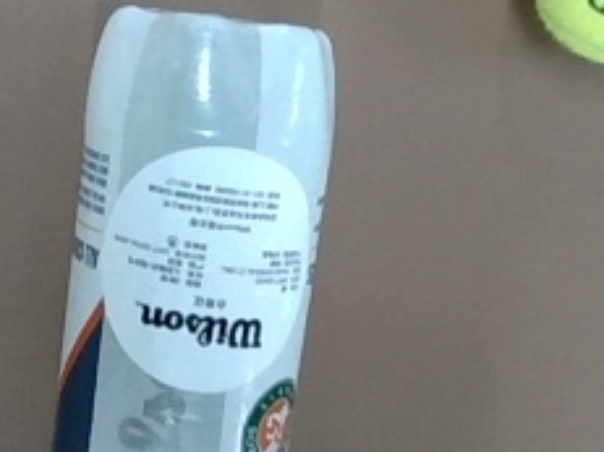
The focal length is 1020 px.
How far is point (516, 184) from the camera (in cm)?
37.9
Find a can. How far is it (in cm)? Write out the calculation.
Pixel: (210, 111)
Endpoints: (60, 364), (297, 388)
Size in pixels = √((297 − 60)² + (388 − 364)²) = 238 px
Real size ≈ 7.1 cm
Depth = focal length × real size ÷ size in pixels = 1020 × 7.1 ÷ 238 = 30.4 cm
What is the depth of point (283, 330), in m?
0.294
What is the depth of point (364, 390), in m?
0.378
